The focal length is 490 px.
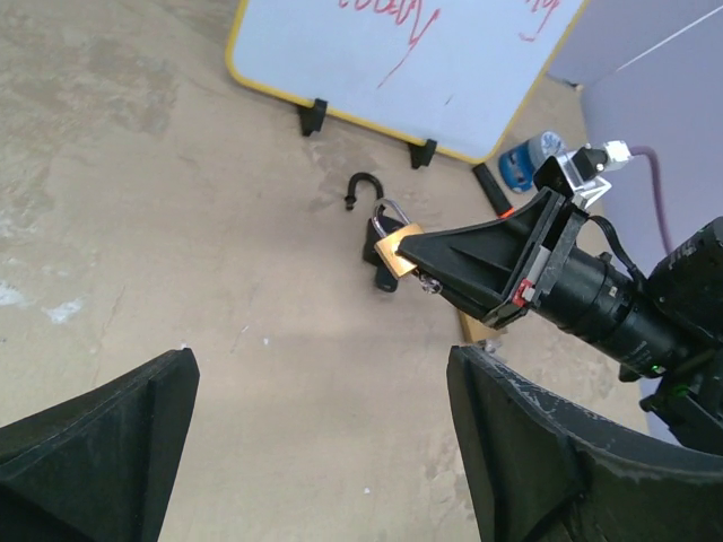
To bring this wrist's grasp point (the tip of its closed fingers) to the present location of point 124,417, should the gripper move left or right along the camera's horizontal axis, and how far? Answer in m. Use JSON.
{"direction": "left", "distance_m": 0.037}

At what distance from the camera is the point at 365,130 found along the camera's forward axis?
55.5 centimetres

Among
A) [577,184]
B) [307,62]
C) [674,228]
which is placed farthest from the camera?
[674,228]

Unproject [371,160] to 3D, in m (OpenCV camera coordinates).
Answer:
(0.010, -0.124, 0.548)

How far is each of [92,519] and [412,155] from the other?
1.780 ft

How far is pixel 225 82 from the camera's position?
46.3 cm

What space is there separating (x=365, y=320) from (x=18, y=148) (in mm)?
323

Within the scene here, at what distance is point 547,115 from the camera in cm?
81.0

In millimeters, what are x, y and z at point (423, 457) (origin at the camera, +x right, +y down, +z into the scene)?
(61, 187, 485)

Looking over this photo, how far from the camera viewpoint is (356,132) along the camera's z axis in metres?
0.545

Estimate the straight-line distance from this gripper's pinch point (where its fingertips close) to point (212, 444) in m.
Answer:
0.270

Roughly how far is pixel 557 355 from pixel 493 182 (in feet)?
0.810

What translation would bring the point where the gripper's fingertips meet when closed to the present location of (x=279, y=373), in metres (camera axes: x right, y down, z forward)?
(-0.060, 0.062, 0.272)

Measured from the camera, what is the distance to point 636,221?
32.31 inches

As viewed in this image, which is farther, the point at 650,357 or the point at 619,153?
the point at 619,153

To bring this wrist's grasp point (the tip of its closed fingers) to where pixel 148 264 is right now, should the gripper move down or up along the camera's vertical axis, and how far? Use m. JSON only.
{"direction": "up", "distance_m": 0.031}

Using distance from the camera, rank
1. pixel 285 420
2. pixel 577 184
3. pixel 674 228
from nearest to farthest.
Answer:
pixel 577 184 < pixel 285 420 < pixel 674 228

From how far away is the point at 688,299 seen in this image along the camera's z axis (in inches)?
11.86

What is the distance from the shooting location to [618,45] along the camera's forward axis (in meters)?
0.828

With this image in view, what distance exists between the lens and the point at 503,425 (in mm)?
104

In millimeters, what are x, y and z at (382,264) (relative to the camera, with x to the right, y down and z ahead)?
(21, -6, 499)

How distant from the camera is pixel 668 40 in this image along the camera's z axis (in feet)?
2.689

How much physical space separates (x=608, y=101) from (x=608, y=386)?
20.61 inches

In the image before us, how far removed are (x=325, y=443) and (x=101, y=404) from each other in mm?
358

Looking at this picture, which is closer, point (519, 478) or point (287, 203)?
point (519, 478)

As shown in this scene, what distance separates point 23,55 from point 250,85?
0.180m
